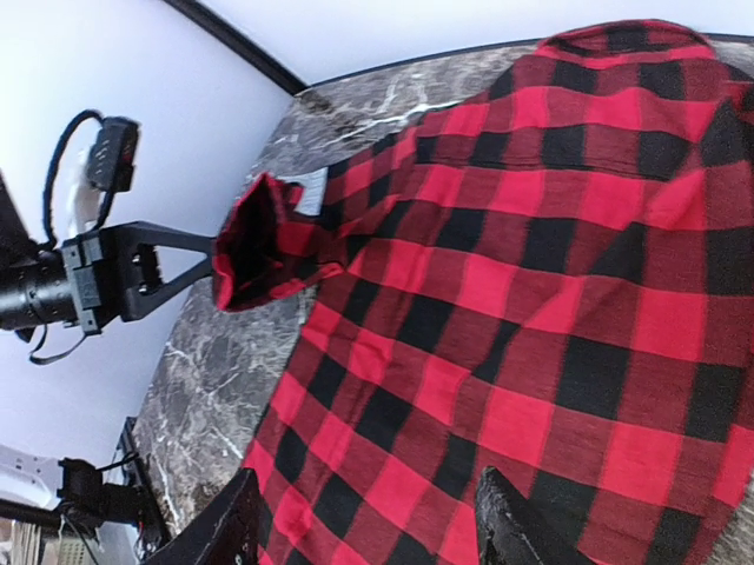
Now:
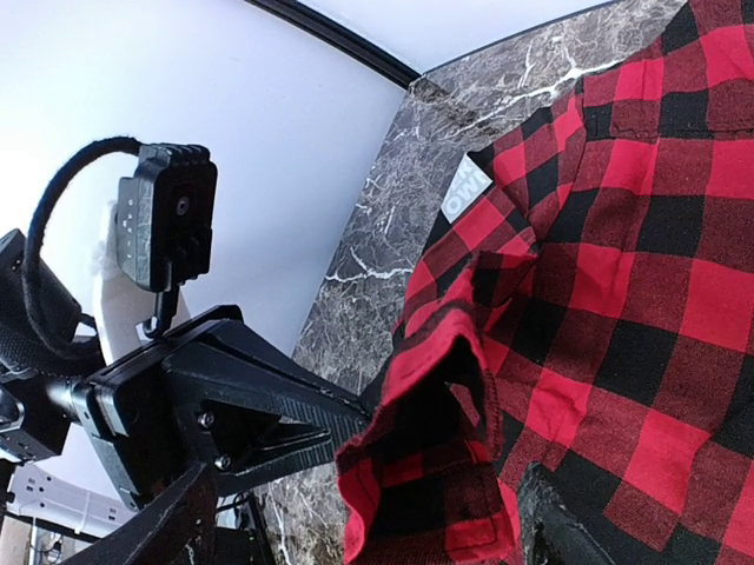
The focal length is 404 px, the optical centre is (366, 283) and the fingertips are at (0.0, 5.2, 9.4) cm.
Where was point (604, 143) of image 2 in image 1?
[427, 166]
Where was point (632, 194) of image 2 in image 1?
[438, 206]
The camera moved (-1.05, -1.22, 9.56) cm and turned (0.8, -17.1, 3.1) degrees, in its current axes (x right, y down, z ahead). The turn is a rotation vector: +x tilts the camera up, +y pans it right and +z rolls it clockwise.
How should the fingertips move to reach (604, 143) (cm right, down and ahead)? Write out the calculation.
Same point in image 1: (427, 166)
Lens distortion: too large to triangulate
Estimated depth ≈ 23.1 cm
Right of the camera ≈ 16.3 cm
Down from the camera ≈ -9.6 cm
Offset = (right, down, depth) − fingertips = (16.3, -9.6, 23.1) − (0.0, 5.2, 9.4) = (16.3, -14.8, 13.7) cm
Between the fingers? no
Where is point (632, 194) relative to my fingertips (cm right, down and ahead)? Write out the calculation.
Same point in image 1: (438, 206)
Lens distortion: too large to triangulate
Estimated depth ≈ 20.7 cm
Right of the camera ≈ 16.3 cm
Down from the camera ≈ -5.4 cm
Offset = (right, down, depth) − fingertips = (16.3, -5.4, 20.7) − (0.0, 5.2, 9.4) = (16.3, -10.6, 11.3) cm
Between the fingers? no
